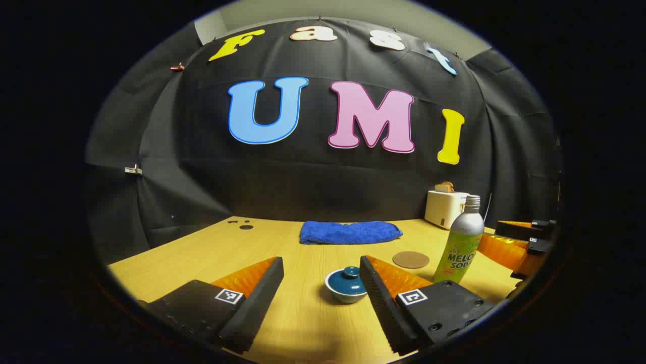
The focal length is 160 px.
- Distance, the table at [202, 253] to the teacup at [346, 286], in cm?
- 36.6 cm.
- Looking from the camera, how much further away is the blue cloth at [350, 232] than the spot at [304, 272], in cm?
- 21.6 cm.
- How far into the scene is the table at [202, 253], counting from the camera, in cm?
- 29.9 cm.
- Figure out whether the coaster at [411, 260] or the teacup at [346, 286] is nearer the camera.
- The teacup.
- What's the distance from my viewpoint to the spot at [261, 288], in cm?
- 8.0 cm.
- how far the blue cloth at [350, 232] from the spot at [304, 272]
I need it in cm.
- 25.7 cm.
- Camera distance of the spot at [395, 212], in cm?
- 67.6 cm.
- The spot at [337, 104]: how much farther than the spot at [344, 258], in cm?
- 18.3 cm.
